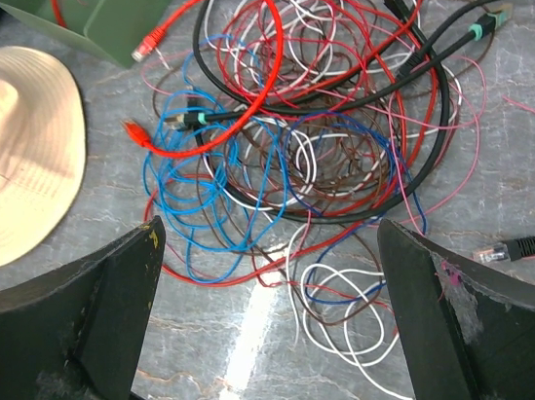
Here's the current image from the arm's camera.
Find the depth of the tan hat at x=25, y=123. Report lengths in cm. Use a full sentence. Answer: From the look of it, the tan hat is 38.4 centimetres from the camera.
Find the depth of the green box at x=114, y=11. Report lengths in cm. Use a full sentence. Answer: From the look of it, the green box is 37.8 centimetres from the camera.
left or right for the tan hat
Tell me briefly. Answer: Measured against the claw, the tan hat lies left.
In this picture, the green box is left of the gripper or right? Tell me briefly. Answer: The green box lies to the gripper's left.
